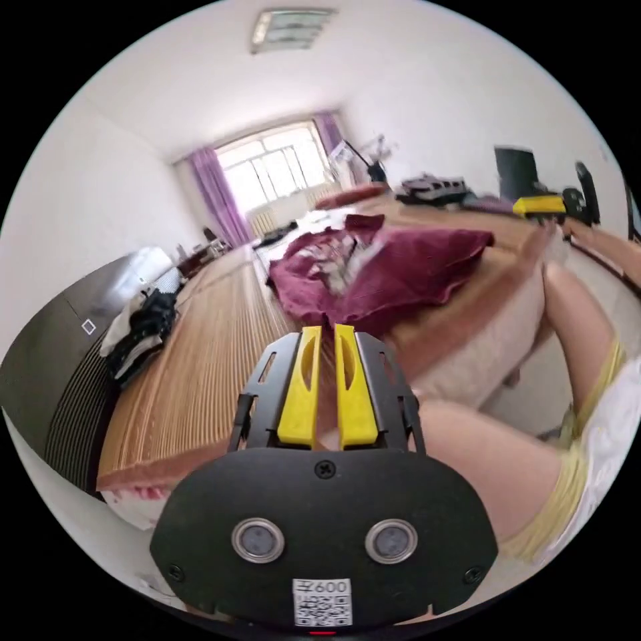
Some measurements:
**Question:** In this picture, how far from the camera is pixel [345, 186]? (Unit: feet) Return JSON.
**Answer:** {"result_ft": 10.2}

**Question:** In this picture, how far from the camera is pixel [418, 167]? (Unit: feet) Return JSON.
**Answer:** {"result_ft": 8.1}

**Question:** In this picture, how far from the camera is pixel [199, 355]? (Unit: feet) Return JSON.
**Answer:** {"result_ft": 1.8}

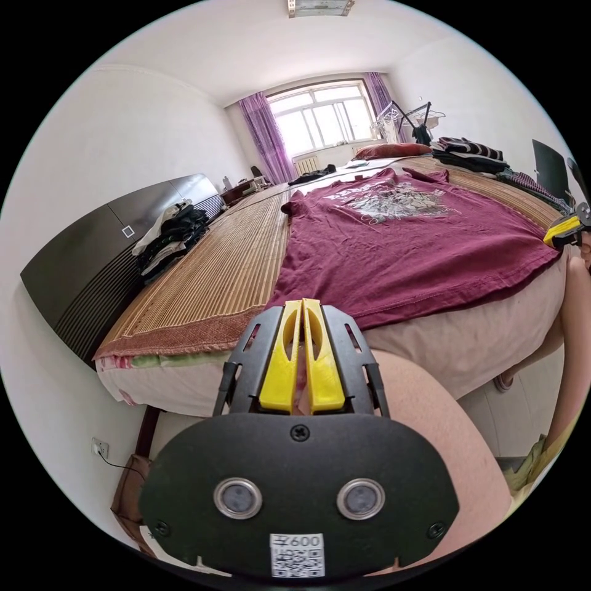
**Question:** In this picture, how far from the camera is pixel [327, 272]? (Unit: feet) Return JSON.
**Answer:** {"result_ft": 1.0}

**Question:** In this picture, how far from the camera is pixel [170, 394]? (Unit: feet) Return JSON.
**Answer:** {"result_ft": 0.9}

**Question:** In this picture, how far from the camera is pixel [403, 375]? (Unit: feet) Return JSON.
**Answer:** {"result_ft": 0.4}

